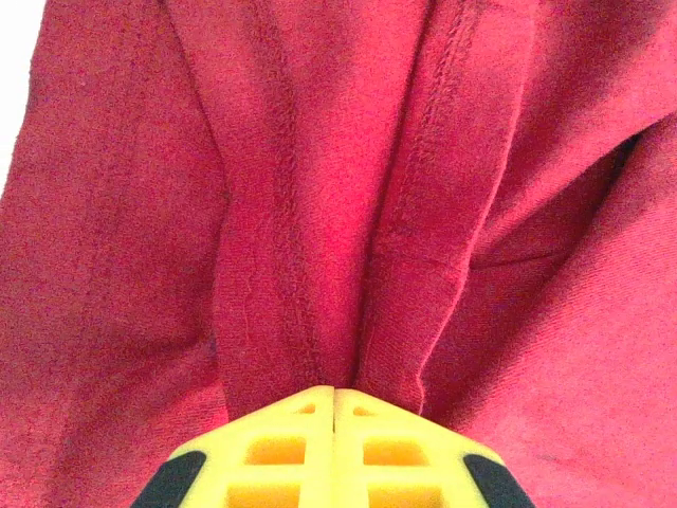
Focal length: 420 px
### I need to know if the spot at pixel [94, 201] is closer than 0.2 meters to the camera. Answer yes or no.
Yes.

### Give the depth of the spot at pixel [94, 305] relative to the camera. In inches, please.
3.9 inches.

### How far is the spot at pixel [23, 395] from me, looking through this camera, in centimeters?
9.9 centimeters.

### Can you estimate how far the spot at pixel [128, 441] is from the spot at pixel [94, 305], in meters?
0.036 meters.

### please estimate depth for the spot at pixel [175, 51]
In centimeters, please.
9.6 centimeters.

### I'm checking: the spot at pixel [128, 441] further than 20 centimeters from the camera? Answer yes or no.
No.

